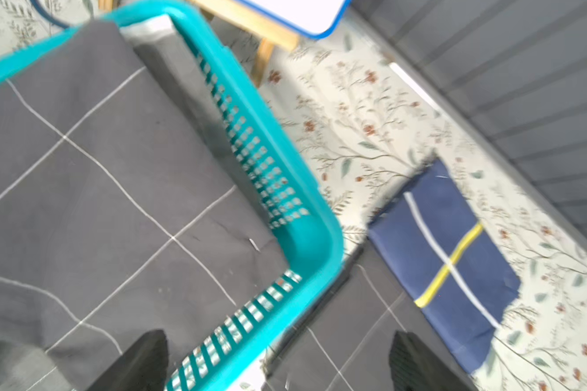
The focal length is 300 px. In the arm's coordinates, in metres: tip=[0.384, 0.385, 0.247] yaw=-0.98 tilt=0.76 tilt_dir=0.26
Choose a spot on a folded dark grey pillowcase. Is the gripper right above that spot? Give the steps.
Folded dark grey pillowcase: at (53, 203)
Spot straight below the gripper: (225, 291)
Gap right in the image ≈ -0.125 m
Gap up in the image ≈ 0.058 m
Image right, in the arm's axes = (cos(yaw), sin(yaw)) = (cos(-0.98), sin(-0.98)) = (0.557, -0.830)
Image up, in the arm's axes = (-sin(yaw), cos(yaw)) = (0.830, 0.557)
Move = gap right × image right + gap up × image up = -0.125 × (0.557, -0.830) + 0.058 × (0.830, 0.557) = (-0.021, 0.136) m
Target = tip + move = (0.384, 0.385) + (-0.021, 0.136) = (0.363, 0.521) m
Length of the move = √((-0.021)² + 0.136²) = 0.138 m
Lined up (within 0.02 m)? 0.138 ≥ 0.02, so no
